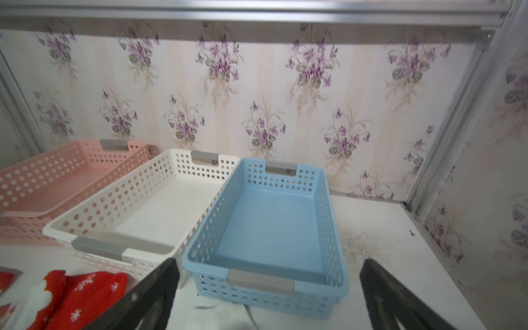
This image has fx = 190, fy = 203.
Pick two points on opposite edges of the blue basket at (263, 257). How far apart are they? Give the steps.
True size ~ 29.0 cm
Edge pixels: (259, 307), (288, 164)
Size in pixels = sqrt((288 - 259)**2 + (307 - 164)**2) = 146 px
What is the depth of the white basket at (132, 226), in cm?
38.3
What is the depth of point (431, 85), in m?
0.409
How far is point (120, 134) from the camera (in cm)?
58.5
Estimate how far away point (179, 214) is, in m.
0.413
